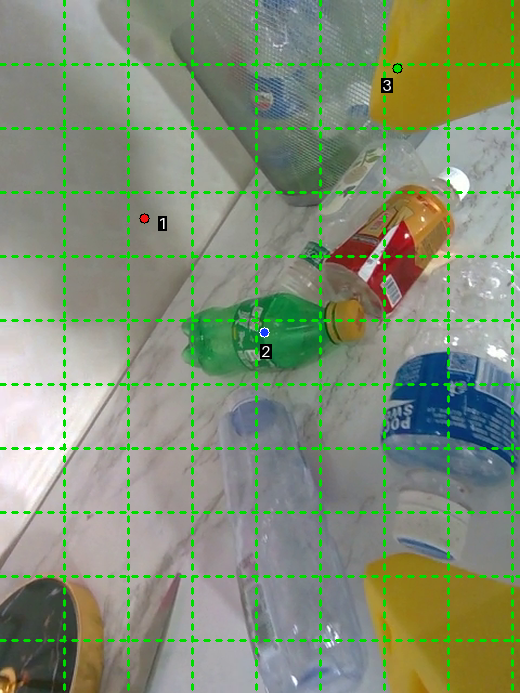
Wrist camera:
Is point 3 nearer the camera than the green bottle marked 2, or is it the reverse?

Point 3

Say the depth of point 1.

Roughly 55.3 centimeters

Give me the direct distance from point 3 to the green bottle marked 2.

Roughly 24.8 centimeters

